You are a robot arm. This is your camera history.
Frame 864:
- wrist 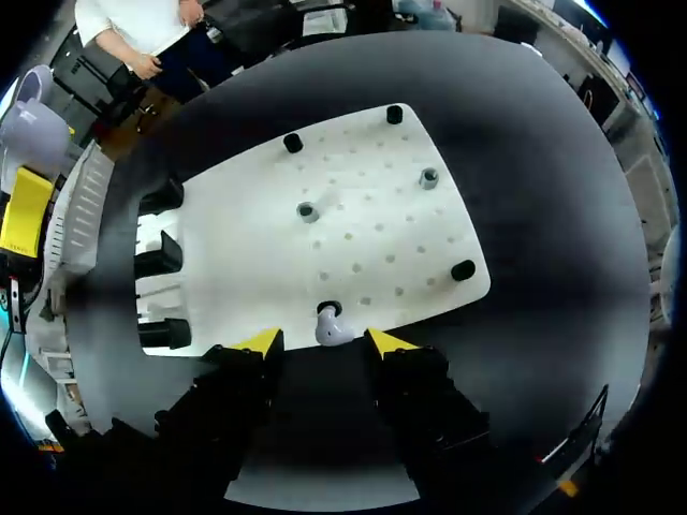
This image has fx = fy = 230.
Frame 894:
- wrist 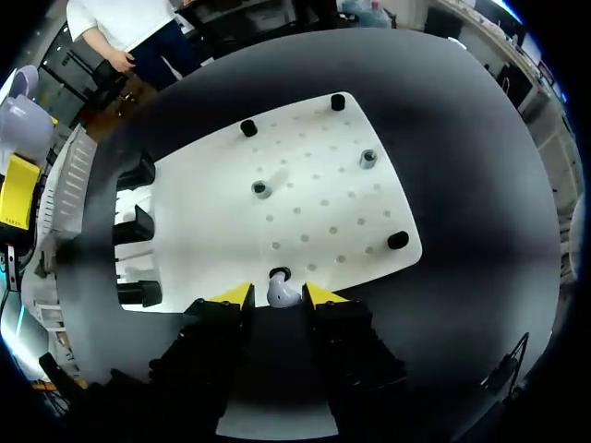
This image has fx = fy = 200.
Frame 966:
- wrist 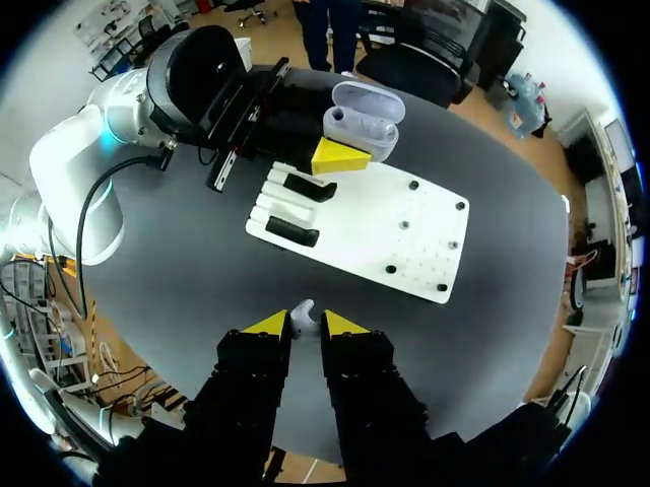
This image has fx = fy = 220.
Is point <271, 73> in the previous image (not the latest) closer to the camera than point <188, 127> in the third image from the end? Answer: Yes.
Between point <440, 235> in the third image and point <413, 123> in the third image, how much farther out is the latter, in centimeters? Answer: 4.0 centimeters.
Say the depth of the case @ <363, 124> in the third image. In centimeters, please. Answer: 11.8 centimeters.
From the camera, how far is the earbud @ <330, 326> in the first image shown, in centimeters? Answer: 9.8 centimeters.
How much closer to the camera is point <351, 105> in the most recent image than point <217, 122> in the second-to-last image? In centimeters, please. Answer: 5.9 centimeters.
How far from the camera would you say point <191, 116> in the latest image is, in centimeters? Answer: 10.7 centimeters.
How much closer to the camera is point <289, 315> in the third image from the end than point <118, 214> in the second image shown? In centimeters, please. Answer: 4.3 centimeters.
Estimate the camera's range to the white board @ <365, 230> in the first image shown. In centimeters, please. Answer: 13.7 centimeters.
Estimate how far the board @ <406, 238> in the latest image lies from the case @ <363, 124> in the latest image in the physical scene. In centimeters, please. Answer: 18.7 centimeters.
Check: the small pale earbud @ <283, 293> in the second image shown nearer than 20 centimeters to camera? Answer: Yes.
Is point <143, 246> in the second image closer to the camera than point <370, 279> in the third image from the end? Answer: No.
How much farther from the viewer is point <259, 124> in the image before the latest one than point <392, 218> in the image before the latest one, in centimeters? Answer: 4.0 centimeters.
